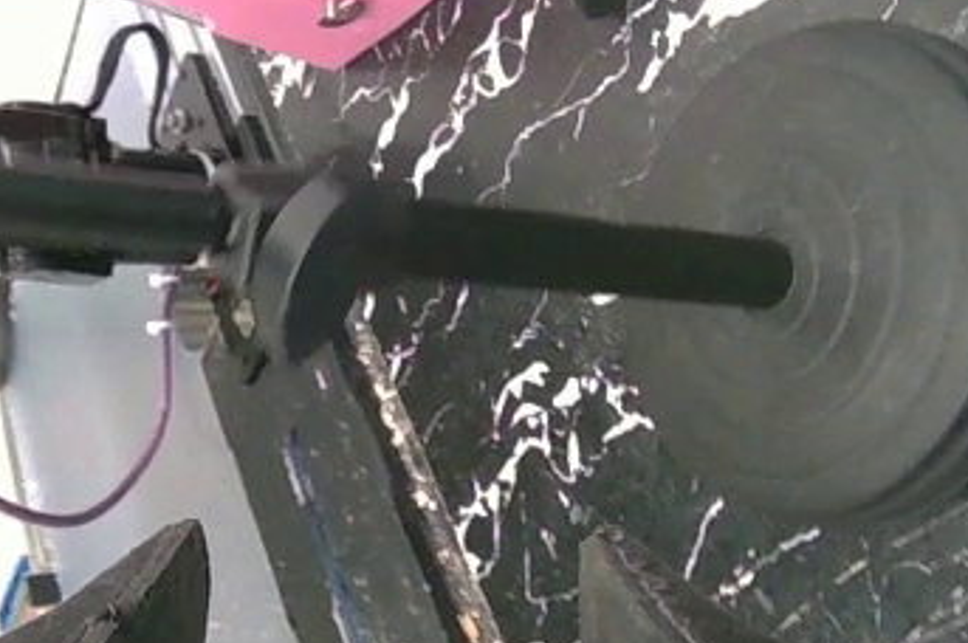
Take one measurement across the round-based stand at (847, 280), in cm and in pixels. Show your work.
Real span ≈ 11.1 cm
Edge pixels: (811, 516), (887, 26)
Span in the image = √((887 − 811)² + (516 − 26)²) = 496 px
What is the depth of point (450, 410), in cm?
43.9
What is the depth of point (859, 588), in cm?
28.5
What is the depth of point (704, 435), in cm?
27.3
